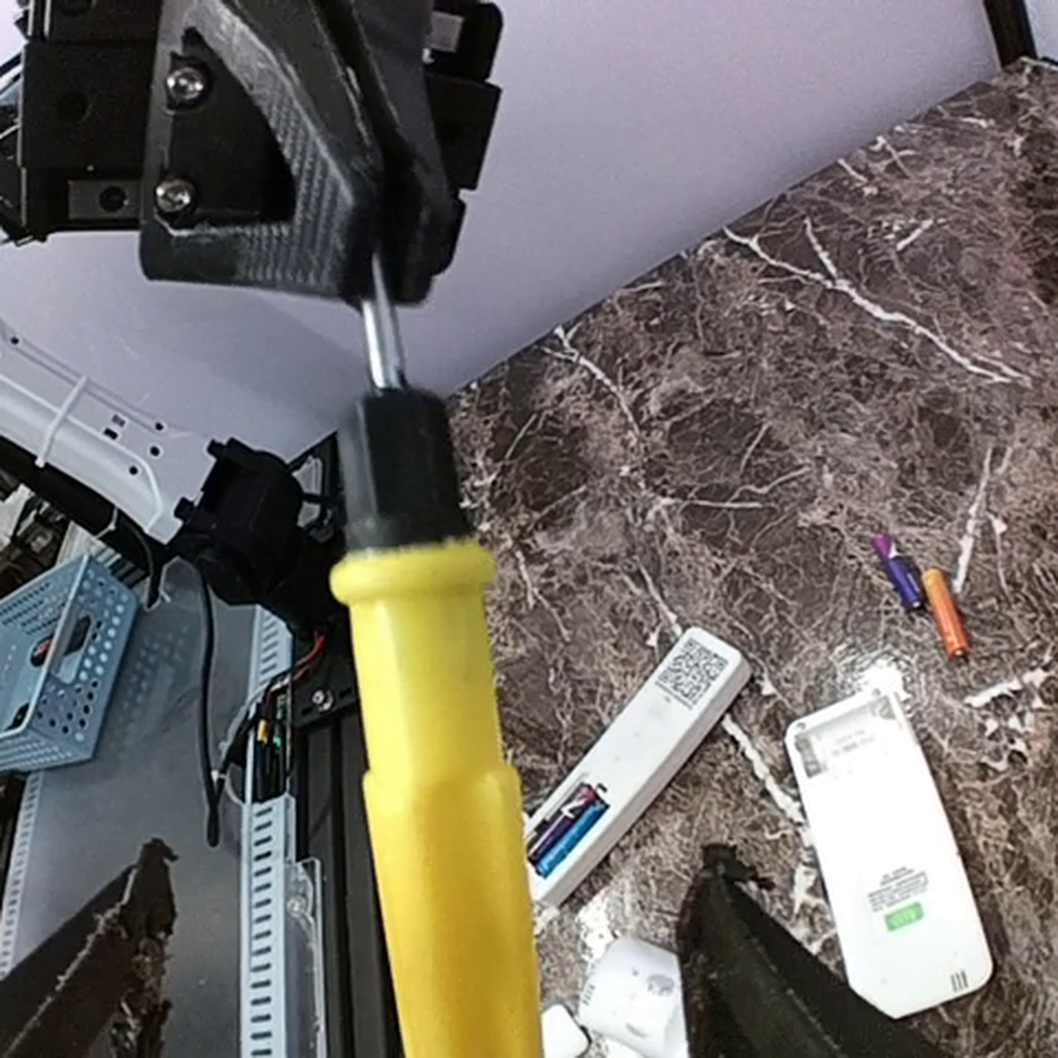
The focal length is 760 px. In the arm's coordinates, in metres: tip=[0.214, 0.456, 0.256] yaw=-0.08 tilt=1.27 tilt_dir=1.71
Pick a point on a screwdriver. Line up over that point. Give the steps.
Screwdriver: at (424, 752)
Spot straight below the gripper: (775, 1000)
Offset right in the image ~ 0.017 m, after correcting for the viewing angle (in raw pixels, the point is left of the landing spot)
Offset up in the image ~ 0.011 m
Image right, in the arm's axes = (cos(yaw), sin(yaw)) = (cos(-0.08), sin(-0.08)) = (0.997, -0.080)
Image up, in the arm's axes = (-sin(yaw), cos(yaw)) = (0.080, 0.997)
Move = offset right * image right + offset up * image up = 0.017 * (0.997, -0.080) + 0.011 * (0.080, 0.997) = (0.018, 0.010) m
New position = tip + move = (0.214, 0.456) + (0.018, 0.010) = (0.232, 0.466) m
Length of the move = sqrt(0.018**2 + 0.010**2) = 0.021 m
Lined up to begin with (within 0.02 m)? 0.021 >= 0.02, so no
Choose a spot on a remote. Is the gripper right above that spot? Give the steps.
Remote: at (631, 761)
Spot straight below the gripper: (775, 1000)
Offset right in the image ~ -0.042 m
Offset up in the image ~ 0.119 m
Image right, in the arm's axes = (cos(yaw), sin(yaw)) = (cos(-0.08), sin(-0.08)) = (0.997, -0.080)
Image up, in the arm's axes = (-sin(yaw), cos(yaw)) = (0.080, 0.997)
Move = offset right * image right + offset up * image up = -0.042 * (0.997, -0.080) + 0.119 * (0.080, 0.997) = (-0.032, 0.122) m
New position = tip + move = (0.214, 0.456) + (-0.032, 0.122) = (0.182, 0.578) m
Length of the move = sqrt((-0.032)**2 + 0.122**2) = 0.126 m
Lined up (within 0.02 m)? 0.126 >= 0.02, so no
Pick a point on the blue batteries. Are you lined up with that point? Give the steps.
Blue batteries: at (569, 836)
Spot straight below the gripper: (775, 1000)
Offset right in the image ~ -0.077 m
Offset up in the image ~ 0.092 m
Image right, in the arm's axes = (cos(yaw), sin(yaw)) = (cos(-0.08), sin(-0.08)) = (0.997, -0.080)
Image up, in the arm's axes = (-sin(yaw), cos(yaw)) = (0.080, 0.997)
Move = offset right * image right + offset up * image up = -0.077 * (0.997, -0.080) + 0.092 * (0.080, 0.997) = (-0.069, 0.098) m
New position = tip + move = (0.214, 0.456) + (-0.069, 0.098) = (0.145, 0.554) m
Length of the move = sqrt((-0.069)**2 + 0.098**2) = 0.120 m
Lined up (within 0.02 m)? 0.120 >= 0.02, so no
